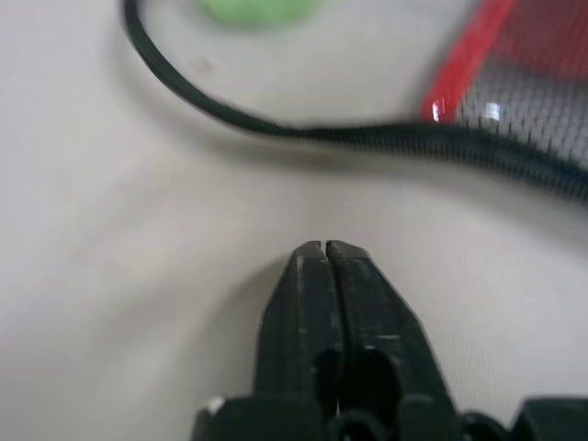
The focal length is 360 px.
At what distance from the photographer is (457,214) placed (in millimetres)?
109

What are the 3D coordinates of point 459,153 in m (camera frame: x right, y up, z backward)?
(0.045, 0.018, -0.098)

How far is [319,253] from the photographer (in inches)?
3.30

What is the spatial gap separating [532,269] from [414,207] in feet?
0.12

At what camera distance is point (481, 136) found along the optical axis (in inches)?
3.76

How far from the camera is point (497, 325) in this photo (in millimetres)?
96

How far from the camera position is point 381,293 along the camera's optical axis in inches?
2.79

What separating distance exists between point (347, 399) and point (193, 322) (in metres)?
0.05

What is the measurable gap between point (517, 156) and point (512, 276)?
0.110 feet

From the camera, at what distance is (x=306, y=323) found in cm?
6.4

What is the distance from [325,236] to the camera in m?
0.10

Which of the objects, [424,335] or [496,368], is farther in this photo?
[496,368]

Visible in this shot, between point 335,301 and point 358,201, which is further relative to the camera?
point 358,201

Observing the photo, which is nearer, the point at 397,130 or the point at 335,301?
the point at 335,301

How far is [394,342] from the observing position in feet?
0.20

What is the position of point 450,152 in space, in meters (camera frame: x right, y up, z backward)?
(0.043, 0.019, -0.099)

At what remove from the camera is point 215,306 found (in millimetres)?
98

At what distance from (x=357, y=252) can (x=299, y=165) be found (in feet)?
0.13

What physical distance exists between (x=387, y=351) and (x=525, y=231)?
0.07 meters

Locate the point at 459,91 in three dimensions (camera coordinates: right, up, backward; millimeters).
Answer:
(51, 41, -112)

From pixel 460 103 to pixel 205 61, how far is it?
0.09 metres
